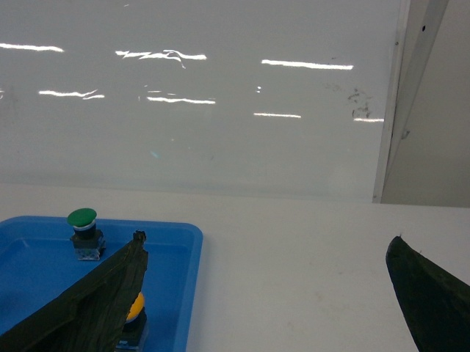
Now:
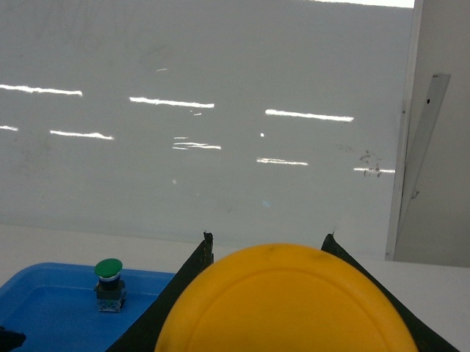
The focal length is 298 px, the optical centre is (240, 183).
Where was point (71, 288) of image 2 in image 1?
[51, 240]
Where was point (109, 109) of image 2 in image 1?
[74, 53]
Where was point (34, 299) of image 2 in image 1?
[13, 251]
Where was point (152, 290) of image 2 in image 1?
[132, 239]
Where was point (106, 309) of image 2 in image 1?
[86, 257]
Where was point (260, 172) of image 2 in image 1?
[242, 117]
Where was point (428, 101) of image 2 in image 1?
[423, 28]
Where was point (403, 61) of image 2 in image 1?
out of view
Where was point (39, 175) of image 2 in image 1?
[10, 129]
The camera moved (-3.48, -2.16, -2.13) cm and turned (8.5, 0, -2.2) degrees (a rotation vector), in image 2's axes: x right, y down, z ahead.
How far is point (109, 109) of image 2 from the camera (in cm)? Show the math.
In image 1: (74, 53)
Lens distortion: small
Corrected for the turn = (74, 53) rotated by (-8.5, 0, 2.2) degrees = (87, 97)
Shift in x = 87 - 109 = -22 px
Pixels from centre = 87 - 240 = -153 px
Depth = (focal length * move right - pixels from centre * move ahead) / shift = (298 * (-3.48) - (-153) * (-2.13)) / (-22) = (-1037.04 - 325.89) / (-22) = -1362.93 / (-22) = 62.0 cm
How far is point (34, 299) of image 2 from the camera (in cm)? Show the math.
In image 1: (13, 251)
Lens distortion: small
Corrected for the turn = (13, 251) rotated by (-8.5, 0, 2.2) degrees = (-1, 290)
Shift in x = -1 - 34 = -35 px
Pixels from centre = -1 - 240 = -241 px
Depth = (focal length * move right - pixels from centre * move ahead) / shift = (298 * (-3.48) - (-241) * (-2.13)) / (-35) = (-1037.04 - 513.33) / (-35) = -1550.37 / (-35) = 44.3 cm
